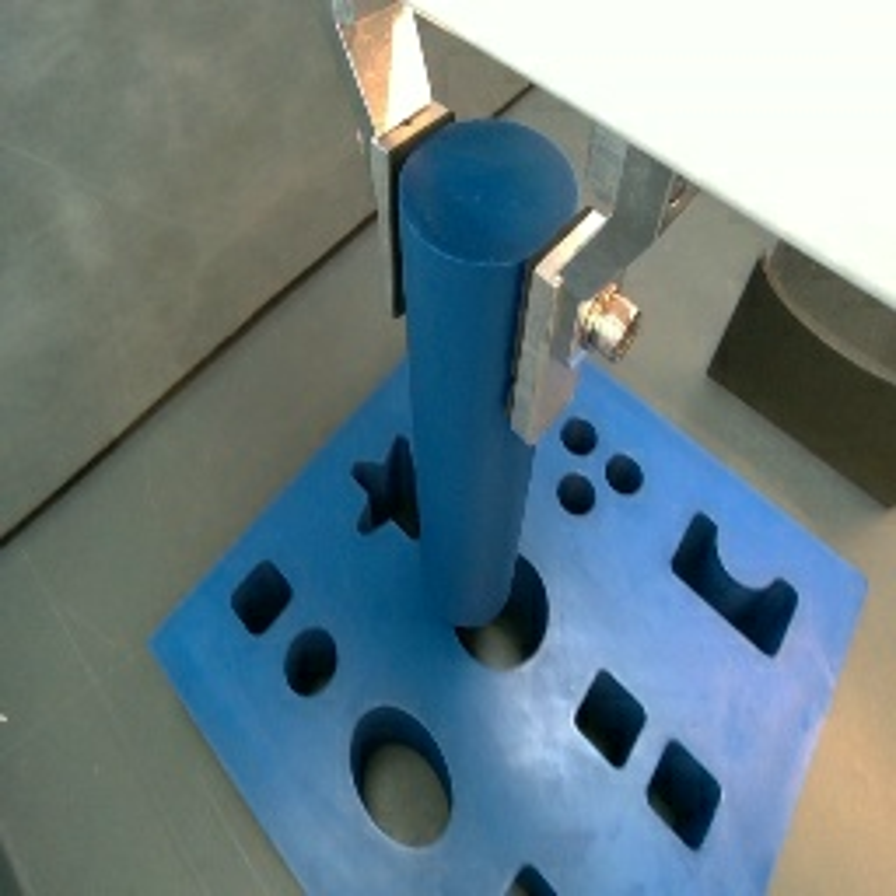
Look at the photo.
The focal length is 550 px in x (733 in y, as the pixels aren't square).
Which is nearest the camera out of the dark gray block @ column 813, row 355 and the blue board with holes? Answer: In the depth comparison of the dark gray block @ column 813, row 355 and the blue board with holes, the closer one is the blue board with holes.
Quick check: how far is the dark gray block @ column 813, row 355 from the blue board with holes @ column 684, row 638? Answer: The Euclidean distance from the dark gray block @ column 813, row 355 to the blue board with holes @ column 684, row 638 measures 16.7 cm.
